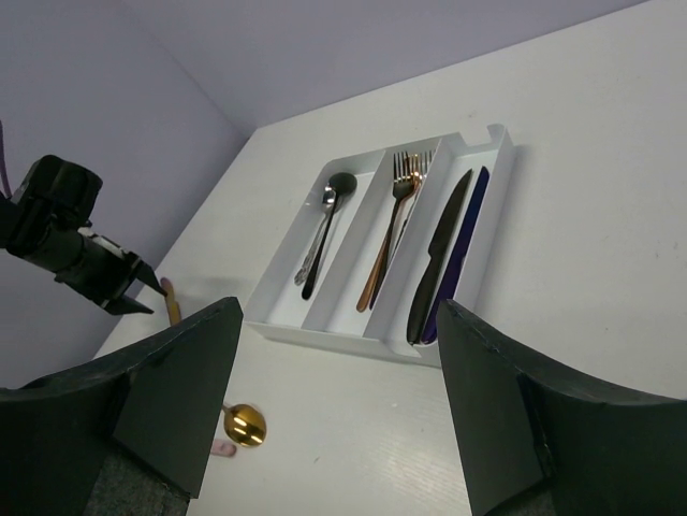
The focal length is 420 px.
Operator: Please tell me the depth of point (459, 96) as seen from the camera. (Unit: cm)
Robot: approx. 58.3 centimeters
Operator: Please compare the gold spoon @ (245, 423) and point (110, 335) and say which is nearer to the camera.
Robot: the gold spoon @ (245, 423)
Operator: Which is nearer to us in this shot, point (417, 191) or point (442, 412)?
Robot: point (442, 412)
Operator: is point (214, 204) behind point (363, 334) depth-wise
Robot: yep
Operator: please estimate depth for point (269, 345)
(Unit: cm)
Robot: approx. 48.4 centimeters
Operator: Distance from point (459, 96) to the gold spoon @ (245, 423), in cm?
Robot: approx. 49.3 centimeters
Operator: Point (214, 204) is how far from point (269, 345), in cm?
Robot: approx. 45.2 centimeters
